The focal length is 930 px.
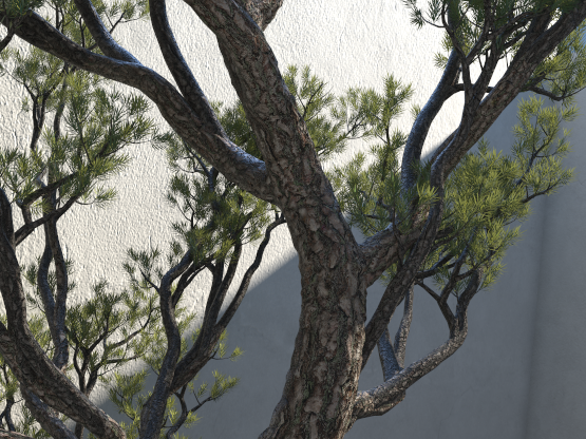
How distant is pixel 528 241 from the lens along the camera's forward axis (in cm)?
476

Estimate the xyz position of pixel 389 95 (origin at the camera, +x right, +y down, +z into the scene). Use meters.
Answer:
(0.25, -0.32, 2.43)

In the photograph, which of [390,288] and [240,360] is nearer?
[390,288]

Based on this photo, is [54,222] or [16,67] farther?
[16,67]

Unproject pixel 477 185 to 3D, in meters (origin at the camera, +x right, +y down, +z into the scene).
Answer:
(0.38, -0.07, 1.94)

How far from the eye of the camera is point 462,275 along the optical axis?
208 centimetres

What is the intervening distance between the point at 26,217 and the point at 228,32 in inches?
21.4

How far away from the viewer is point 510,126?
4.71m

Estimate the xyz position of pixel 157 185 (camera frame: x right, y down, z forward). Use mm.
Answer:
(-485, -120, 3458)

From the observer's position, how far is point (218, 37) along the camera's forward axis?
1.56 m

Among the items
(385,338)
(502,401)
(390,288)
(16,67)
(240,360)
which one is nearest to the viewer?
(390,288)

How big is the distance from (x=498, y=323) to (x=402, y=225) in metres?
2.99

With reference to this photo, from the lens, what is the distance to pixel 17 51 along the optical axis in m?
3.18

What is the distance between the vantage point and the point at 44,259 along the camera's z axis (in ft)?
8.17

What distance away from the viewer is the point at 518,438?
15.2 feet

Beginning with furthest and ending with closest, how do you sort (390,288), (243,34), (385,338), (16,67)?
(16,67) → (385,338) → (390,288) → (243,34)

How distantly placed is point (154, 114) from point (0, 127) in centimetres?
56

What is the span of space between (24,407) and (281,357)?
48.0 inches

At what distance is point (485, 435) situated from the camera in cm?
448

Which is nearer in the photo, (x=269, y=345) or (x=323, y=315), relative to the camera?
(x=323, y=315)

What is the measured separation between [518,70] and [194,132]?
2.11 feet

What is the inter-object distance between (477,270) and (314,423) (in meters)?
0.78

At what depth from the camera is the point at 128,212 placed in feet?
11.1
